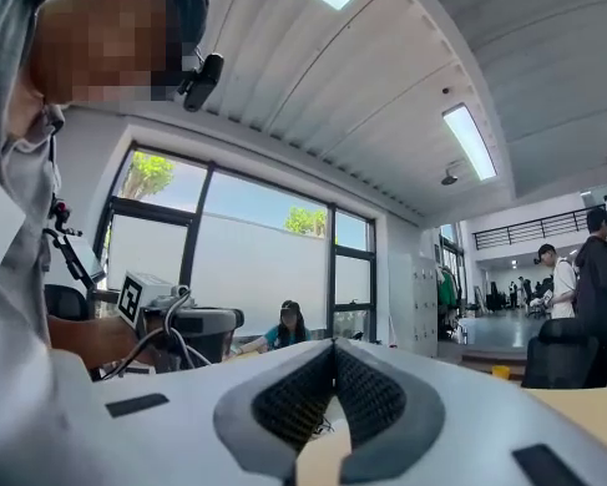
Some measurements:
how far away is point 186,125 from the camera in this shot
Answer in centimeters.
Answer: 160.3 centimeters
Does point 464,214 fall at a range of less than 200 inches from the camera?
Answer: yes
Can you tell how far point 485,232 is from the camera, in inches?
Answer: 163.8 inches
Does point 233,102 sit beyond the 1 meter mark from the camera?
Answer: yes
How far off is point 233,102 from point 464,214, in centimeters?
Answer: 376.0 centimeters
